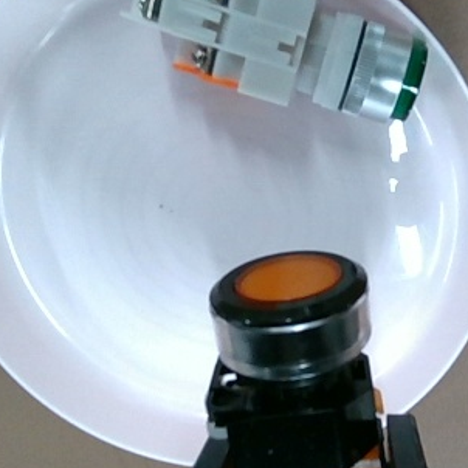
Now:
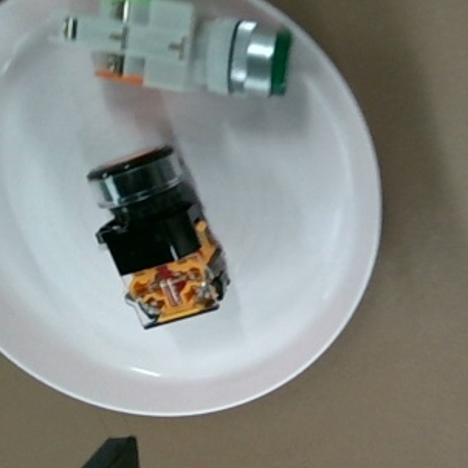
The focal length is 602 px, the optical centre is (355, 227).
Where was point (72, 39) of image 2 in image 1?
[151, 20]
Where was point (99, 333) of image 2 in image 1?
[131, 362]
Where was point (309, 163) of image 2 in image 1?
[411, 195]
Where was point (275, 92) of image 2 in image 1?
[397, 116]
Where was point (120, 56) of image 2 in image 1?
[212, 50]
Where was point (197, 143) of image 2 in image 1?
[277, 156]
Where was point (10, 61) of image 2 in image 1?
[54, 29]
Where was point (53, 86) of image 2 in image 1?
[106, 65]
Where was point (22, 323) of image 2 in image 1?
[40, 344]
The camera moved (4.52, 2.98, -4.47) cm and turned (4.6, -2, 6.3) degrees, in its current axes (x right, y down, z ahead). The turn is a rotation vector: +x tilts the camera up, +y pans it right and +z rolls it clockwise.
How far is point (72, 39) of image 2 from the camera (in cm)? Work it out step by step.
In image 1: (151, 20)
Lens distortion: small
Without the rotation = (151, 20) rotated by (-4.6, 2, -6.3) degrees = (160, 96)
Shift in x = 160 - 72 = 88 px
Pixels from centre = 160 - 355 = -195 px
Depth = (focal length * move right - pixels from centre * move ahead) / shift = (602 * 4.52 - (-195) * (-4.47)) / 88 = (2721.04 - 871.65) / 88 = 1849.39 / 88 = 21.0 cm
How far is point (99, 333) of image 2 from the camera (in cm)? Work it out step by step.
In image 1: (131, 362)
Lens distortion: small
Without the rotation = (131, 362) rotated by (-4.6, 2, -6.3) degrees = (169, 435)
Shift in y = 435 - 333 = 102 px
Pixels from centre = 435 - 227 = 208 px
Depth = (focal length * move down - pixels from centre * move ahead) / shift = (602 * 2.98 - 208 * (-4.47)) / 102 = (1793.96 - (-929.76)) / 102 = 2723.72 / 102 = 26.7 cm
